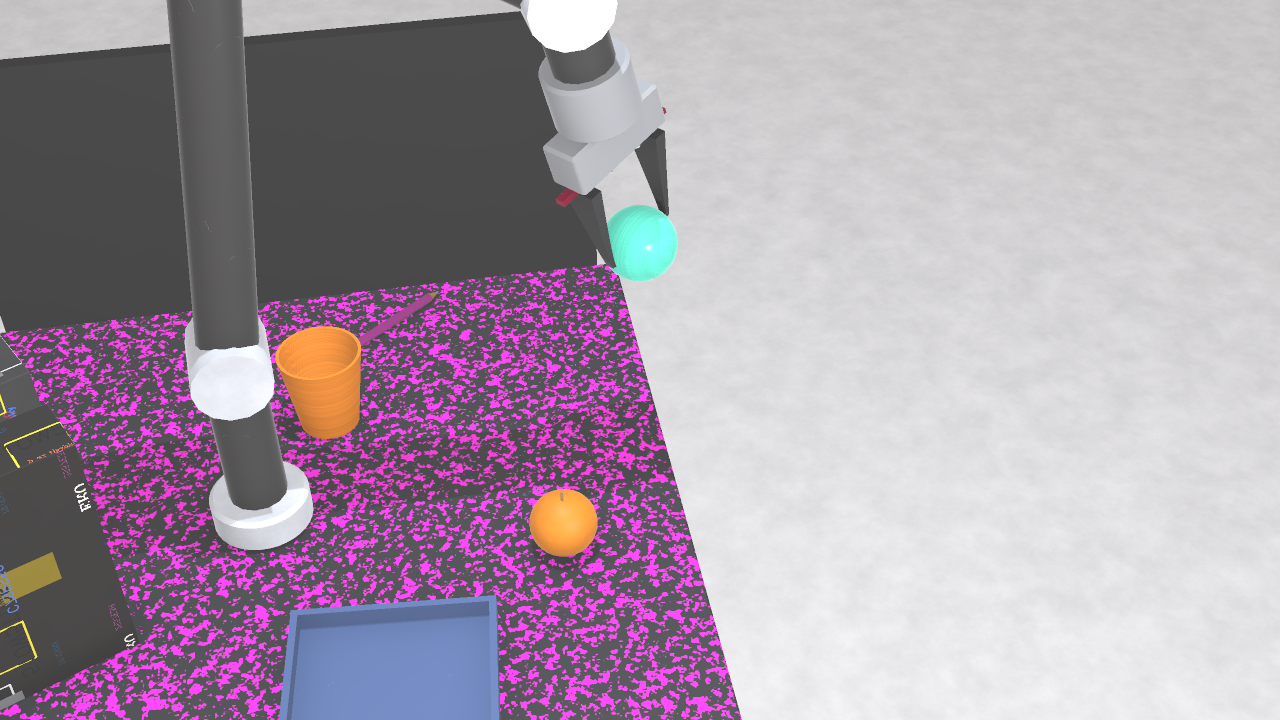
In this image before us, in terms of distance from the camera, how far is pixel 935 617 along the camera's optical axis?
227.9cm

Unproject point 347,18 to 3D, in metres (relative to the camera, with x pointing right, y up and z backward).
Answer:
(-0.683, 0.798, -3.717)

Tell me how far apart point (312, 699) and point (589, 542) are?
27.0cm

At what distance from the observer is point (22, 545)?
121.1 centimetres

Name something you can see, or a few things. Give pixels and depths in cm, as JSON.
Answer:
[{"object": "pencil", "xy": [396, 318], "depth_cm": 166.1}, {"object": "cup", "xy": [326, 395], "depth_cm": 148.5}]

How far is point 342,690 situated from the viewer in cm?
129.1

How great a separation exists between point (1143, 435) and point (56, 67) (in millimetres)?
1730

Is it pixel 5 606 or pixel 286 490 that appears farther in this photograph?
pixel 286 490

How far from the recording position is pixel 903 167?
3193 mm

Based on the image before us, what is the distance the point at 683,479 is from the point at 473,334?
914 mm

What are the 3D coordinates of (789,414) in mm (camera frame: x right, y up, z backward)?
(246, -90, -2622)

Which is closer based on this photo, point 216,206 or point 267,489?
point 216,206

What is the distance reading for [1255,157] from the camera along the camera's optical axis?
10.512 ft

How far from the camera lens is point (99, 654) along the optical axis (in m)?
1.31

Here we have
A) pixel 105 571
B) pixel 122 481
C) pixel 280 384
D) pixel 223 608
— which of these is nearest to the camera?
pixel 105 571

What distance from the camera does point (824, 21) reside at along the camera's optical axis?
12.056ft

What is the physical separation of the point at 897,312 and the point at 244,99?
1.82 metres

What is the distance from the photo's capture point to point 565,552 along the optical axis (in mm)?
1383
